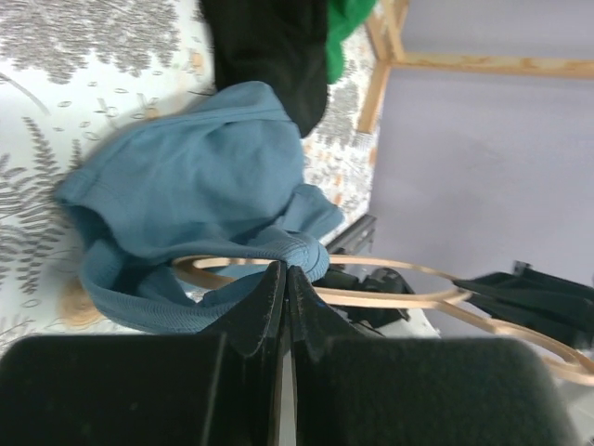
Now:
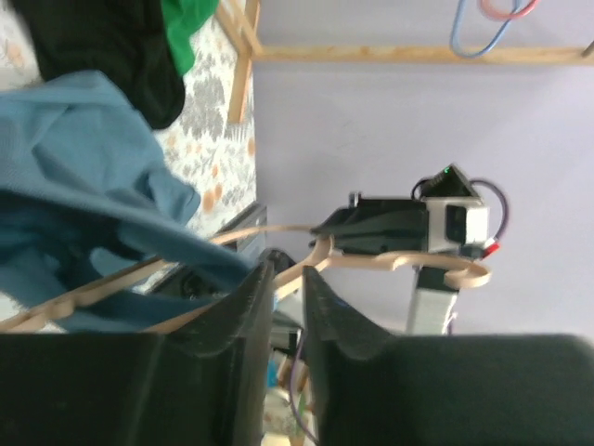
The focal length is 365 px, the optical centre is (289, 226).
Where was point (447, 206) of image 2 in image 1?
moved
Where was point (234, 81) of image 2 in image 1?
[369, 88]
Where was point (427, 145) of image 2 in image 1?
[583, 176]
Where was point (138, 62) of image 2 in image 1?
[300, 72]
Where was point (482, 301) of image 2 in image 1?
out of view
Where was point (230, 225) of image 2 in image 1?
[341, 234]
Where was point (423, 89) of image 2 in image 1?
[591, 110]
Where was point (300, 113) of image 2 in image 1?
[430, 126]
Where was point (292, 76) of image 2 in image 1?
[428, 86]
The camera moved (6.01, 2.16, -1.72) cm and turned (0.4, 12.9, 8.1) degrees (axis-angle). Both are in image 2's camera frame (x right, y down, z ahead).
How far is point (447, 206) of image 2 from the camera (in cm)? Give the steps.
Match in image 1: it moved, so can't triangulate
Depth by eye ≈ 38.2 cm
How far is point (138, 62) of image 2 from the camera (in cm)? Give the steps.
Match in image 1: (300, 72)
Lens distortion: small
Corrected for the turn = (300, 72) rotated by (-0.4, -12.9, -8.1) degrees = (195, 77)
Disparity in x = 195 - 138 = 57 px
Pixels from centre = 195 - 289 = -94 px
Depth = (focal length · move right - pixels from centre · move ahead) / disparity = (365 · 6.01 - (-94) · (-1.72)) / 57 = (2193.65 - 161.68) / 57 = 2031.97 / 57 = 35.6 cm
